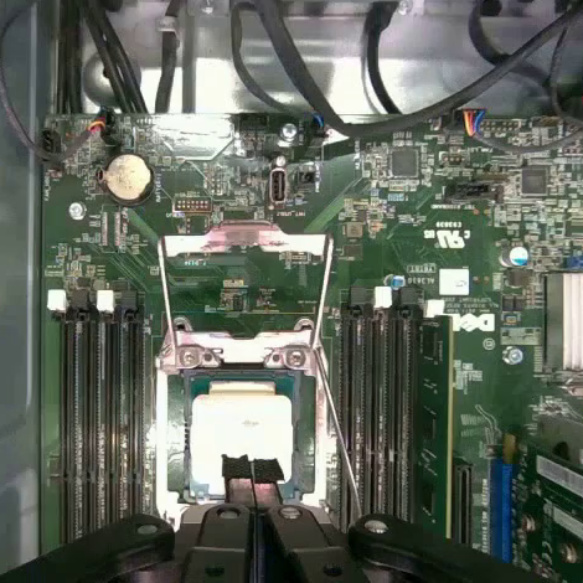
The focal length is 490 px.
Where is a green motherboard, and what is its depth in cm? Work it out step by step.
Position in the image: (396, 257)
Endpoints: (42, 337), (548, 351)
Size in pixels = √((548 - 42)² + (351 - 337)²) = 506 px
Actual size ≈ 22.8 cm
Depth = focal length × actual size / size in pixels = 490 × 22.8 / 506 = 22.1 cm
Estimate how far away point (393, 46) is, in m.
0.233
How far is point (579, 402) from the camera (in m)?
0.218
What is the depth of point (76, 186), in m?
0.222
